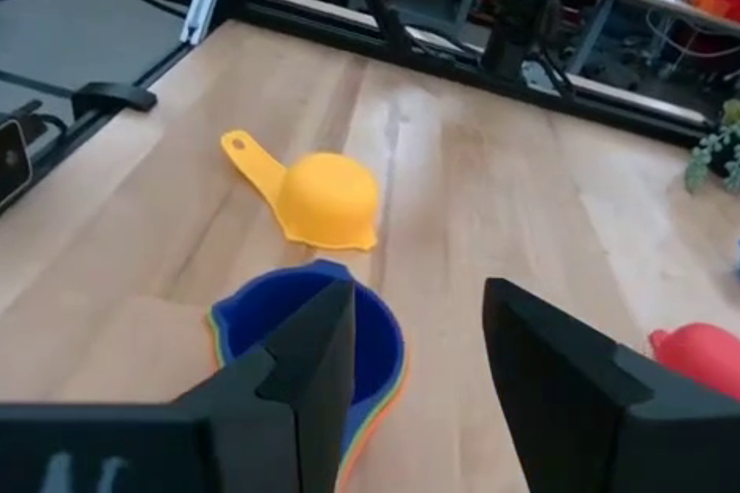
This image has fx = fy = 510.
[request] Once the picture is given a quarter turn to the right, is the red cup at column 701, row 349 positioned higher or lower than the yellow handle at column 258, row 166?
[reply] Lower.
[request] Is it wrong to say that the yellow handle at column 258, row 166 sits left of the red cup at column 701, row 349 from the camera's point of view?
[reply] No.
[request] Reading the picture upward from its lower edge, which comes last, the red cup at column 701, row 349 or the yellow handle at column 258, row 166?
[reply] The yellow handle.
